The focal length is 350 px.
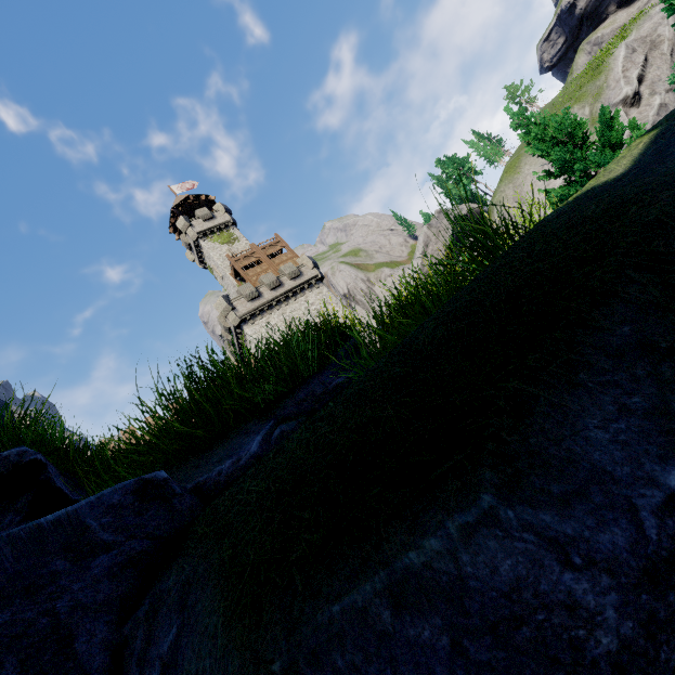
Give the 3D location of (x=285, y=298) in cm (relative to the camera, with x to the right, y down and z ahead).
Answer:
(-539, -405, 3556)

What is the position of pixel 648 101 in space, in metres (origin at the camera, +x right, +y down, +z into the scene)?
(28.07, -21.40, 31.14)

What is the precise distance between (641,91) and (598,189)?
149ft

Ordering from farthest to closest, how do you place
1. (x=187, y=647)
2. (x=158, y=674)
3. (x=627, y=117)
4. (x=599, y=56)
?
(x=599, y=56) > (x=627, y=117) > (x=158, y=674) > (x=187, y=647)

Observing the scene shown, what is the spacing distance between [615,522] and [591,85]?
164ft

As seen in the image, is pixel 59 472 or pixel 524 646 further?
pixel 59 472

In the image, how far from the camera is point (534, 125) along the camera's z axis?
13.5 metres

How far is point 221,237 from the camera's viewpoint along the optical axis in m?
43.1

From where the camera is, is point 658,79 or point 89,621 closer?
point 89,621

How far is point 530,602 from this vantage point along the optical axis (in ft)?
2.39

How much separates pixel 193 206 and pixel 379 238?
41576mm

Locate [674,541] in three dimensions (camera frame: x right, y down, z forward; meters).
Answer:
(0.69, 0.42, 0.71)

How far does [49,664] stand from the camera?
129cm

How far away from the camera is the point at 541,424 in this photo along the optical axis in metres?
1.00

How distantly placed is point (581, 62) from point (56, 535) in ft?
293

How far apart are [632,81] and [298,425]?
151ft

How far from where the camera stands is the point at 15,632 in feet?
4.25

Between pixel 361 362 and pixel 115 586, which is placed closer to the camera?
pixel 115 586

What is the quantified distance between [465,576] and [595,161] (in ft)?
49.0

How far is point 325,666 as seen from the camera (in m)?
0.84

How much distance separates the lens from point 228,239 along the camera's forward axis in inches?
1693

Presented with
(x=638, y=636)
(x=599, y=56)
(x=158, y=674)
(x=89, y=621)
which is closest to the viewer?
(x=638, y=636)

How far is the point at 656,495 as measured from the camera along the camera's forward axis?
29.8 inches
